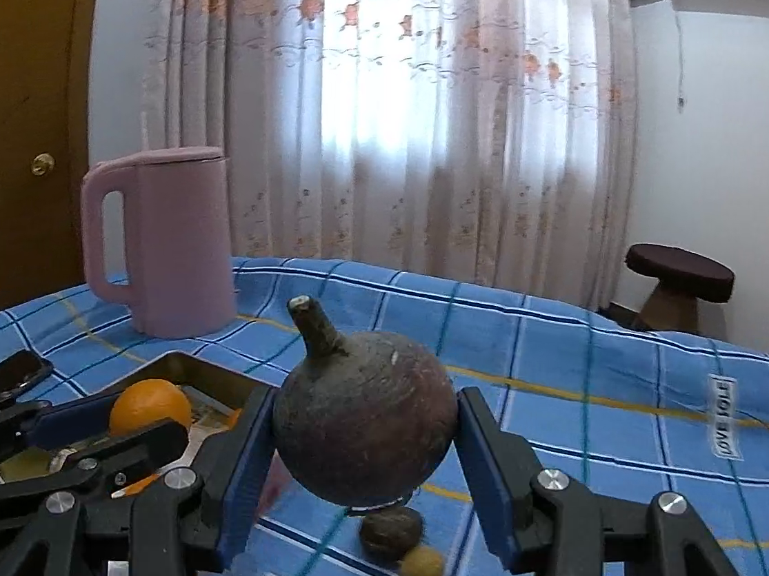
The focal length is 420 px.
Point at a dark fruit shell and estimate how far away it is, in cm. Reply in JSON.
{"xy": [367, 410], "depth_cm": 9.3}
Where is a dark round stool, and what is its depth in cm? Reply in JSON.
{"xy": [685, 277], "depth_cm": 148.9}
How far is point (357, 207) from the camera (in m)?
1.328
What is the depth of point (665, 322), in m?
1.609
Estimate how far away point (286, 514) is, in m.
0.239
